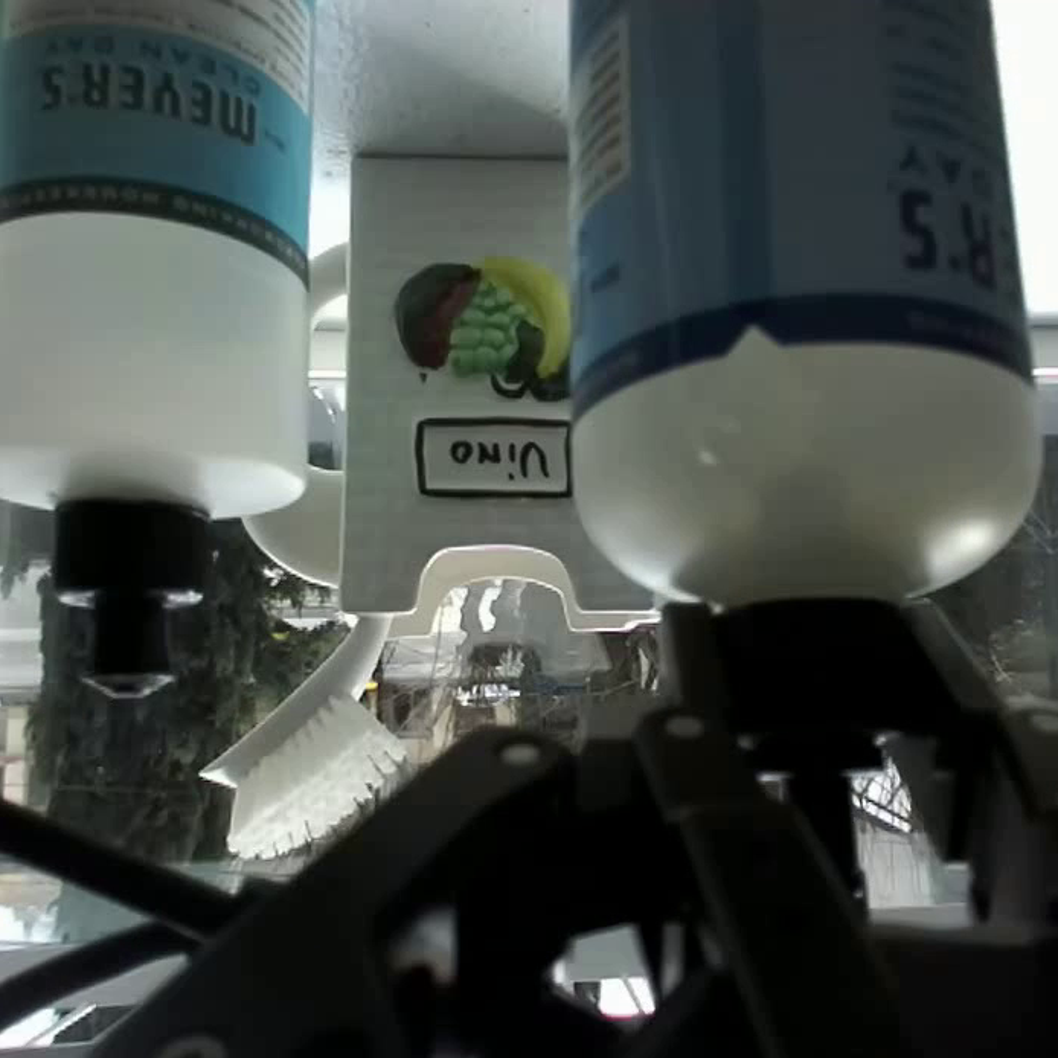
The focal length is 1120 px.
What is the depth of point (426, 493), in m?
0.399
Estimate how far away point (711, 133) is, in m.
0.139
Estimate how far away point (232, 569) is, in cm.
62.2
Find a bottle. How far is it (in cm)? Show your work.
Location: (808, 447)
Opposite edges: (576, 304), (1021, 299)
Span in pixels = sqrt((1021 - 576)**2 + (304 - 299)**2) = 445 px
True span ~ 5.8 cm
Distance from the camera = focal length * true span / span in pixels = 1120 * 5.8 / 445 = 14.6 cm
